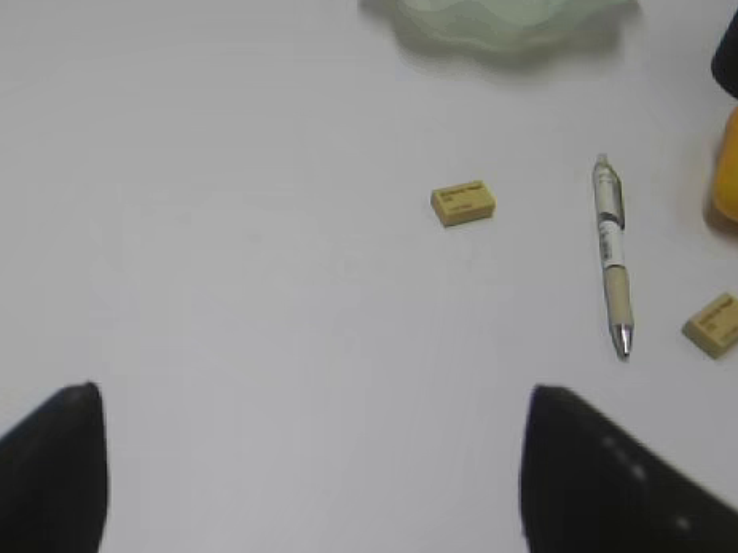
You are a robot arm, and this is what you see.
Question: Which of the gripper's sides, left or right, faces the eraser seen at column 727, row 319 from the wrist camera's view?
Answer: Right.

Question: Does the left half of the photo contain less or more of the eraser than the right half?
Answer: Less.

